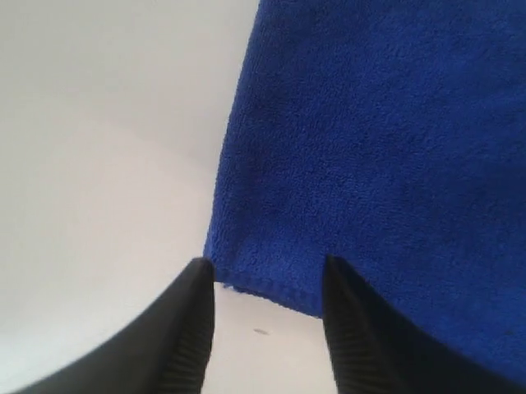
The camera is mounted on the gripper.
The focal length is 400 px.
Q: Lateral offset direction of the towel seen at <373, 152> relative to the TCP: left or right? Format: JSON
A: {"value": "right"}
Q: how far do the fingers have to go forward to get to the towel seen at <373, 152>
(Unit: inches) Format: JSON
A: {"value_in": 1.6}
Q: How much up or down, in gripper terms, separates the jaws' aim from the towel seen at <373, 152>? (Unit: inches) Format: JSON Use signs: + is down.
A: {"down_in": -1.1}
